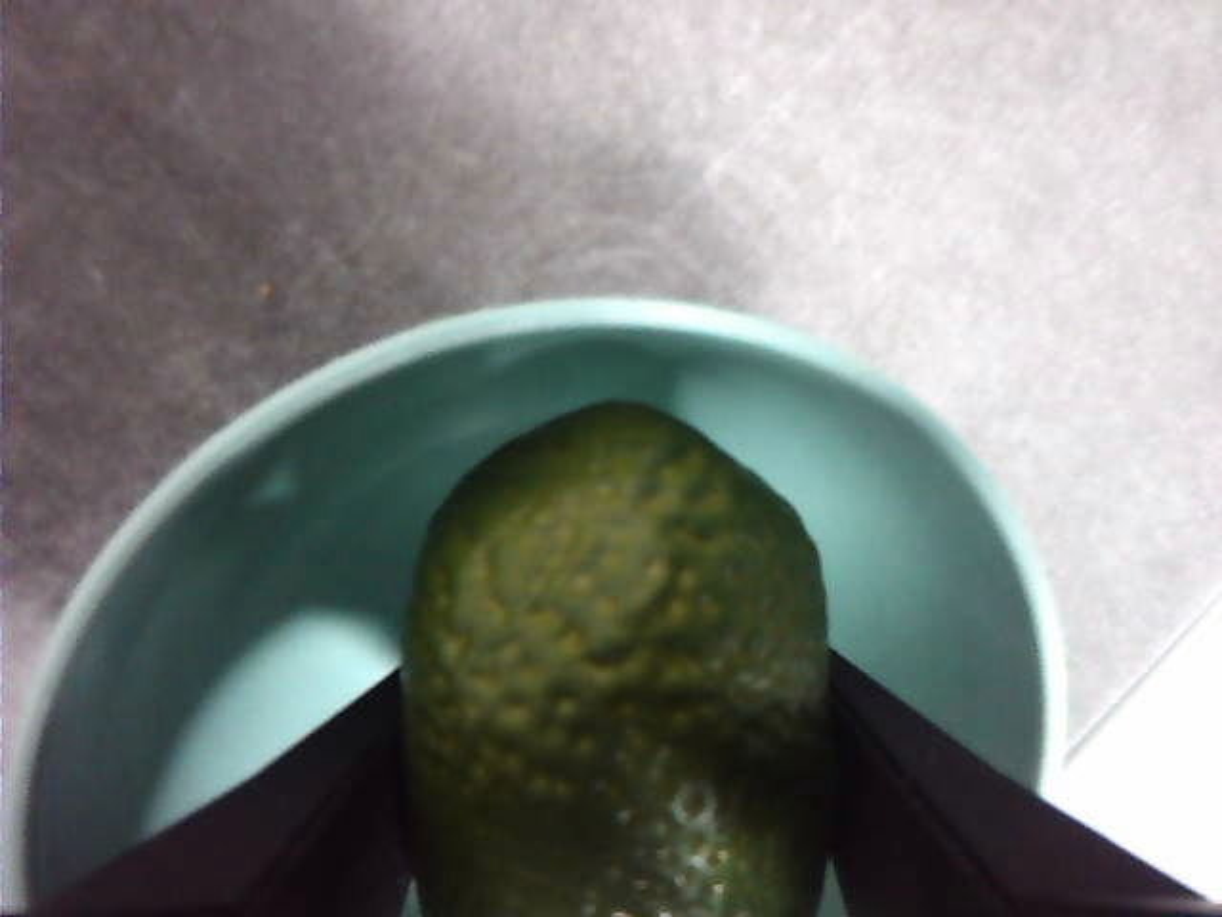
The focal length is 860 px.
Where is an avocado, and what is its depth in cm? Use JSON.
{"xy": [617, 734], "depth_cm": 7.9}
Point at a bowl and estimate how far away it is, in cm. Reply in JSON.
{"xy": [239, 610], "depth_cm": 13.9}
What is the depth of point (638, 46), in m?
0.139
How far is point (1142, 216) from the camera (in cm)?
16.8
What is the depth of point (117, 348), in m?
0.133
